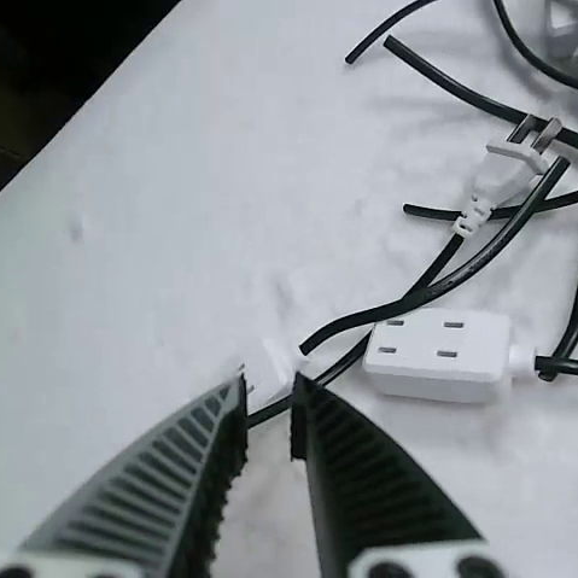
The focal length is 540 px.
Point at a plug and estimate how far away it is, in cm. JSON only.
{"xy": [428, 354], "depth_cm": 18.7}
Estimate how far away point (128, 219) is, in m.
0.340
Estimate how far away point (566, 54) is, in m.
0.216
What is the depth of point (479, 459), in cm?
18.8
